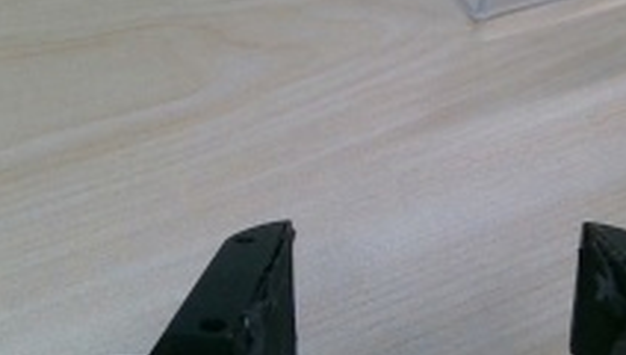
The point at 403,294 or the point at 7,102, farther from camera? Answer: point at 7,102
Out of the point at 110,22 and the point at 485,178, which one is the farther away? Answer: point at 110,22
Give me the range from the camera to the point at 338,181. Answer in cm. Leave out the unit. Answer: 16.2
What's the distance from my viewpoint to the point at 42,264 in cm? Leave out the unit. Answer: 15.1
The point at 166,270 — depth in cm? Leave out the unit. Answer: 14.9
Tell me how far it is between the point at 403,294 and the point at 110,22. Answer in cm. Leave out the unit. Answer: 11.6
